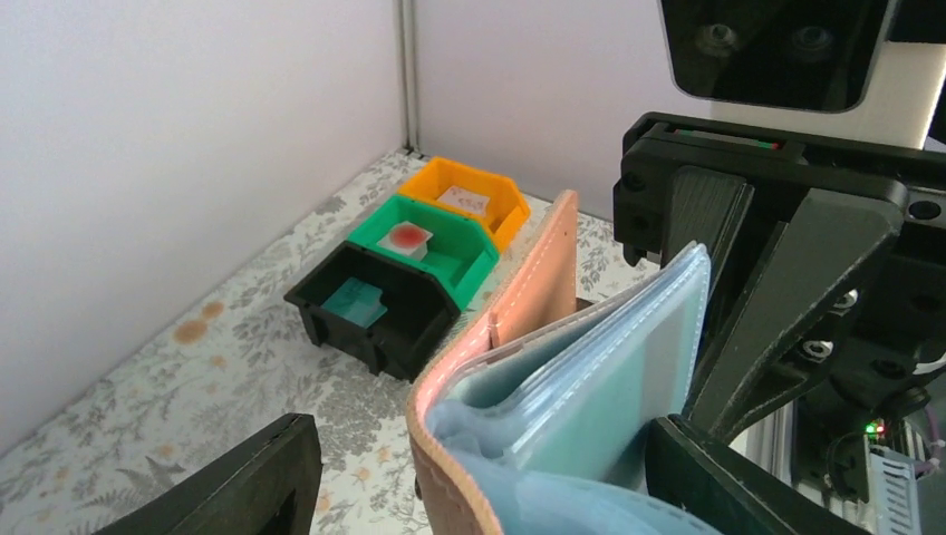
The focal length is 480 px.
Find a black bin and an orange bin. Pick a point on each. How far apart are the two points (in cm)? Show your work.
Black bin: at (398, 281), depth ≈ 63.2 cm
Orange bin: at (444, 175), depth ≈ 80.0 cm
Difference in the image plane ≈ 17.7 cm
Depth difference = 80.0 - 63.2 = 16.8 cm
Distance = sqrt(difference in the image plane^2 + depth difference^2) = sqrt(17.7^2 + 16.8^2) = 24.4 cm
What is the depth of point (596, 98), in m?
0.780
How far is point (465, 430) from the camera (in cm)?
6.5
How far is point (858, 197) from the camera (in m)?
0.115
